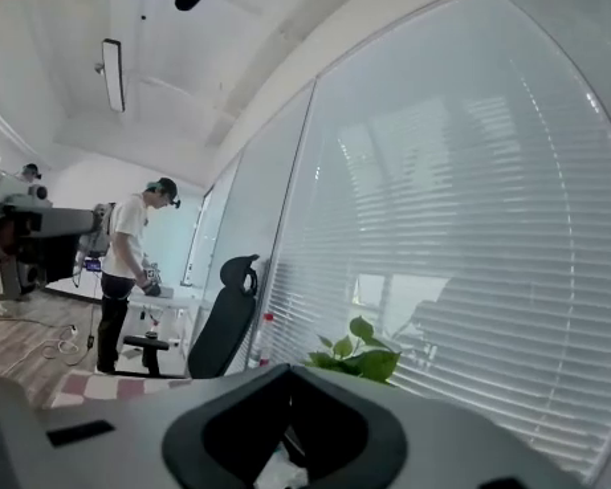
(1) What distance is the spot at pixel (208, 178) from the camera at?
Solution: 3712 millimeters from the camera.
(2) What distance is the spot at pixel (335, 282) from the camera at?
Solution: 590 millimeters from the camera.
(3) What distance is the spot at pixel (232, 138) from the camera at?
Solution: 2729 millimeters from the camera.
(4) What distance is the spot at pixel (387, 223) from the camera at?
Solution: 511 millimeters from the camera.
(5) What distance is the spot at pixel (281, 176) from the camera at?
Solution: 1058 millimeters from the camera.
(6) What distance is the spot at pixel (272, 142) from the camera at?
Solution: 1343 millimeters from the camera.
